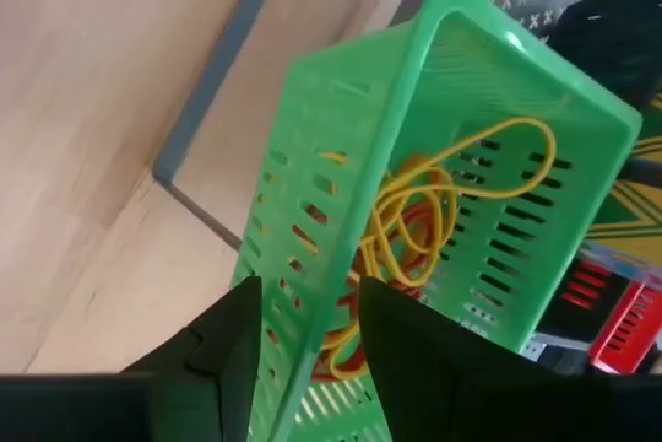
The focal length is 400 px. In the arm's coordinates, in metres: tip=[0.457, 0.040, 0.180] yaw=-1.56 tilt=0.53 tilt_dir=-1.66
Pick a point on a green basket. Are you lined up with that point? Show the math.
Green basket: at (392, 93)
Spot straight below the gripper: (308, 281)
Gap right in the picture: about 0.016 m
Gap up in the picture: about 0.051 m
Picture right, in the arm's axes = (cos(yaw), sin(yaw)) = (cos(-1.56), sin(-1.56)) = (0.011, -1.000)
Picture up, in the arm's axes = (-sin(yaw), cos(yaw)) = (1.000, 0.011)
Move = gap right * picture right + gap up * picture up = 0.016 * (0.011, -1.000) + 0.051 * (1.000, 0.011) = (0.051, -0.015) m
Goal = tip + move = (0.457, 0.040) + (0.051, -0.015) = (0.508, 0.025) m
Distance to move = sqrt(0.051^2 + (-0.015)^2) = 0.053 m
Lined up (within 0.02 m)? 0.053 >= 0.02, so no
